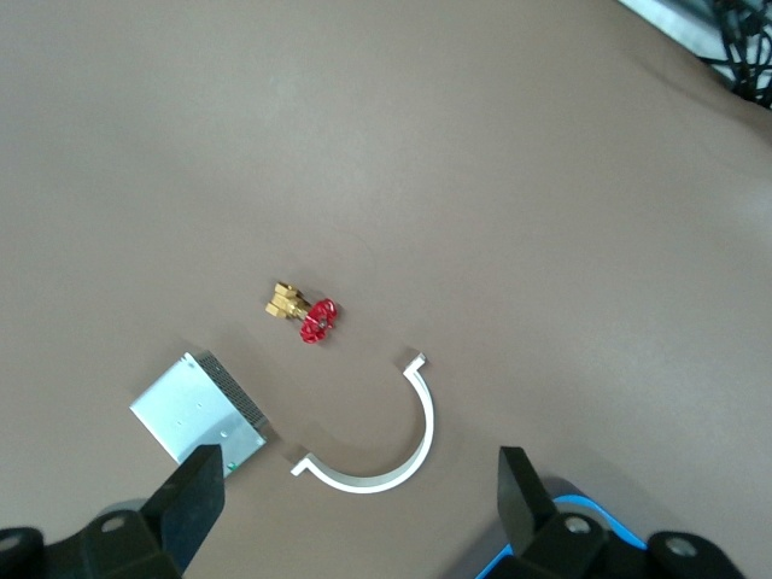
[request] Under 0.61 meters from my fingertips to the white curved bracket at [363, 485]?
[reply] Yes
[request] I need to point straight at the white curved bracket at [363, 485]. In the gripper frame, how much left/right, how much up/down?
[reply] Left by 0.020 meters and down by 0.181 meters
